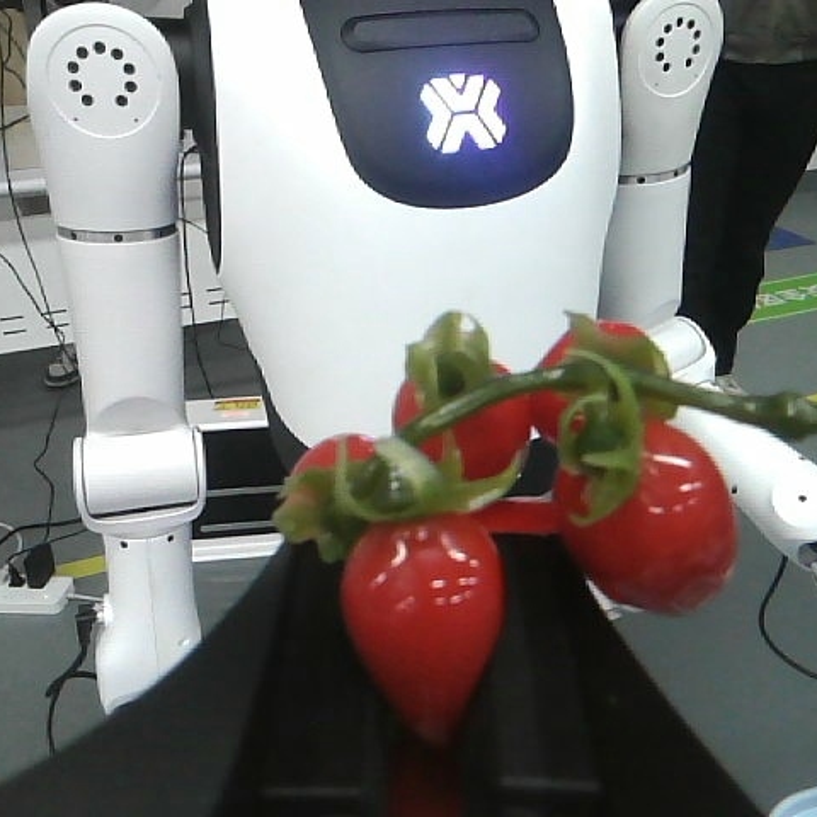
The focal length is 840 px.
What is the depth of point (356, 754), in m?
0.080
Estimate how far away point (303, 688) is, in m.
0.087
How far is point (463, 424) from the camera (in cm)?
10.2
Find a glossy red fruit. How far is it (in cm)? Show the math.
Pixel: (421, 582)
Opposite edges: (422, 519), (422, 739)
Size in pixels = 739 - 519 = 220 px
Physical size ≈ 2.4 cm
Distance from the camera = focal length × physical size / size in pixels = 840 × 2.4 / 220 = 9.2 cm
